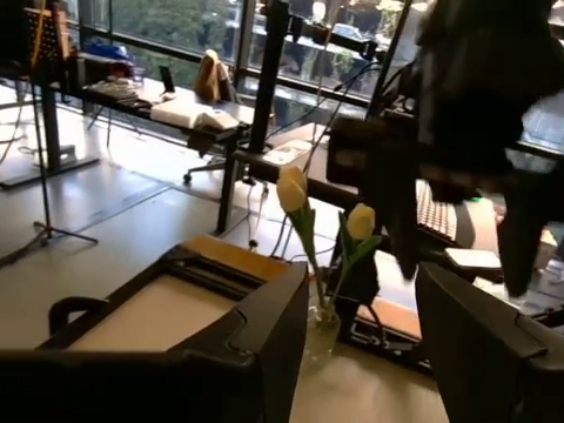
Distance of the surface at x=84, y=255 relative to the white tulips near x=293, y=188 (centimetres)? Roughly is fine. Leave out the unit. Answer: 191
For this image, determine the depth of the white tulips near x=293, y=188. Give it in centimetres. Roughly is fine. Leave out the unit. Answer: 49
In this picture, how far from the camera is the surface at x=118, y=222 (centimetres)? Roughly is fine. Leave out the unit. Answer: 240
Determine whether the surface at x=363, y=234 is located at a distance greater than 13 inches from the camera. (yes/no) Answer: yes
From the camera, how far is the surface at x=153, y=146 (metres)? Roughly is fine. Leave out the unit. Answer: 3.53
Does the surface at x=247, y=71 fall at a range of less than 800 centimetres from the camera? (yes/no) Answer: yes
